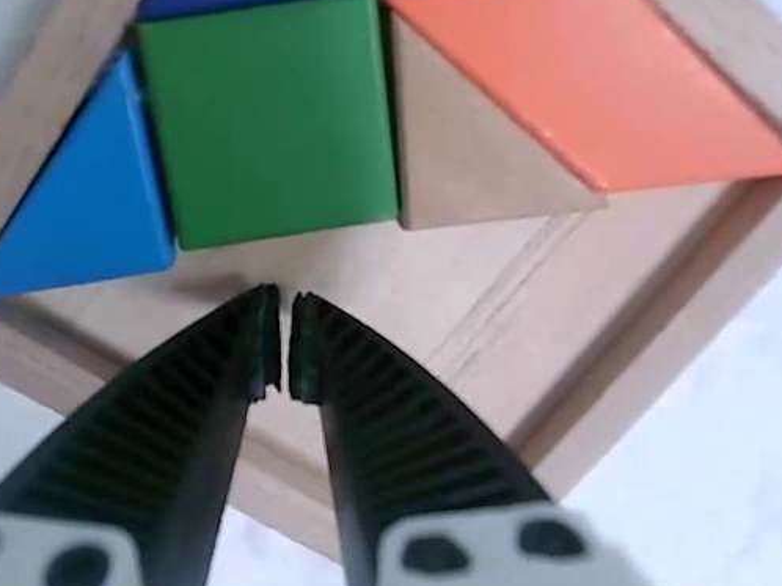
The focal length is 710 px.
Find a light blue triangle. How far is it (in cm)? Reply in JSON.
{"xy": [76, 208], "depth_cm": 11.4}
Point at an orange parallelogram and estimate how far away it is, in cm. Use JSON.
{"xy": [586, 82], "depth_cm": 11.4}
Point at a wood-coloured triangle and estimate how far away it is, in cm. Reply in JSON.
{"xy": [468, 154], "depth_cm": 11.5}
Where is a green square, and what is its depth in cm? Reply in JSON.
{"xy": [267, 113], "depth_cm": 11.1}
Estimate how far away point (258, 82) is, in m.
0.109
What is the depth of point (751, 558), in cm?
15.6
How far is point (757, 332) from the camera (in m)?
0.139
